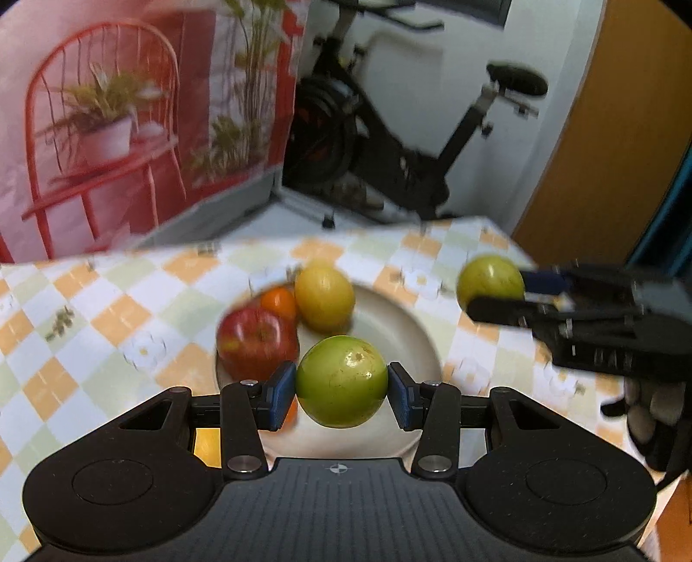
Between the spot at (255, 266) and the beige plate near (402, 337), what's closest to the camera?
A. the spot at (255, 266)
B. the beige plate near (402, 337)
B

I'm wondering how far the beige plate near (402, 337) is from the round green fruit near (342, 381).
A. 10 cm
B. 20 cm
B

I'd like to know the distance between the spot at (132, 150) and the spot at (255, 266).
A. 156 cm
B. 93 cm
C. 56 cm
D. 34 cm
C

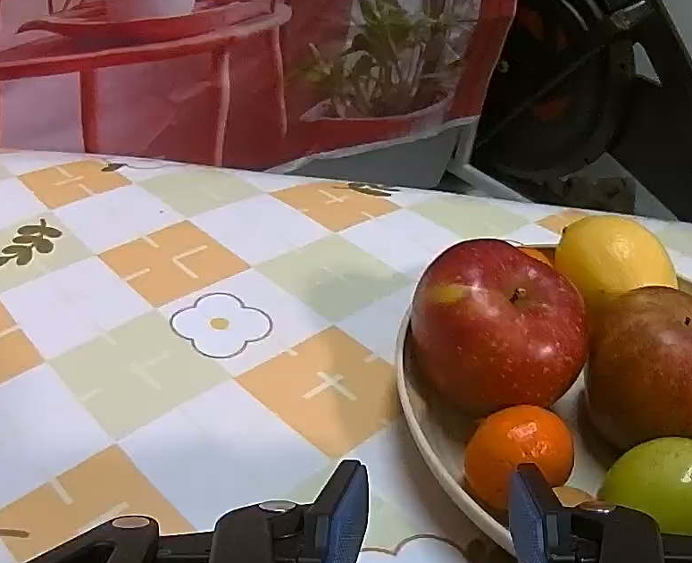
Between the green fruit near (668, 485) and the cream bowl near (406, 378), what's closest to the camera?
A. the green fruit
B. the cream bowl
A

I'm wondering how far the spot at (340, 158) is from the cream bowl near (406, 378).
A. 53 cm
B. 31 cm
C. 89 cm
C

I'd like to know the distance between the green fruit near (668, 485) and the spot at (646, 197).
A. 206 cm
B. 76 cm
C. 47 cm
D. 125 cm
D

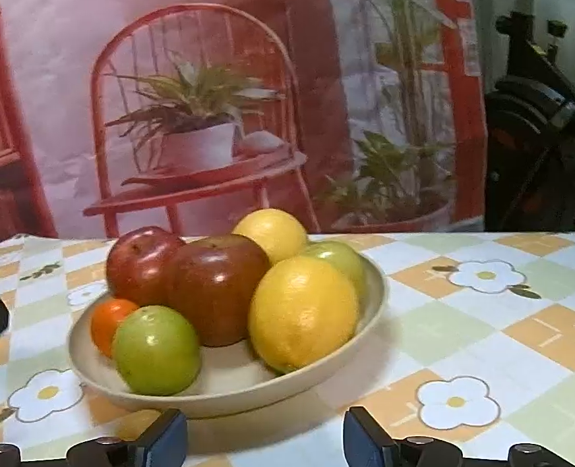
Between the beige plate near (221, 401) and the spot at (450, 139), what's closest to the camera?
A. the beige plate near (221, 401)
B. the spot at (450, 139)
A

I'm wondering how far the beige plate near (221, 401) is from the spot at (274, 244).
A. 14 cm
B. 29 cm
A

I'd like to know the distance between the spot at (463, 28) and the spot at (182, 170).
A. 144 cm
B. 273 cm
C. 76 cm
C

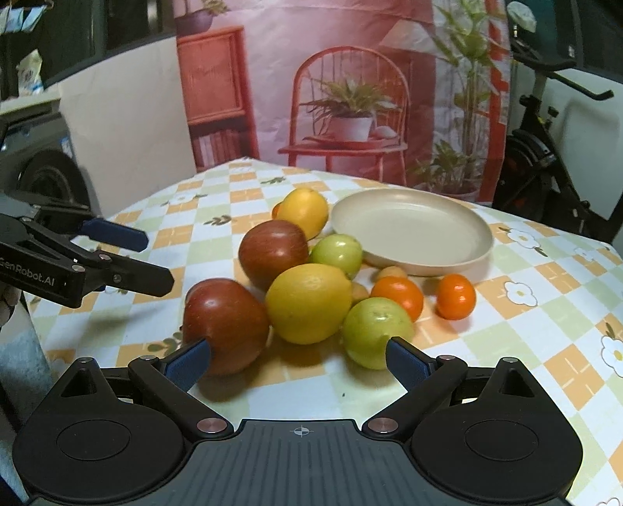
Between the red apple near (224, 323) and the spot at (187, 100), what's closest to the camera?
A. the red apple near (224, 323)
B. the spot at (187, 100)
A

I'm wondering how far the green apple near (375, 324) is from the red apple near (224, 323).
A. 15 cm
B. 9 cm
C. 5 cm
B

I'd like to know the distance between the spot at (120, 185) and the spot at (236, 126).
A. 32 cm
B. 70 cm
B

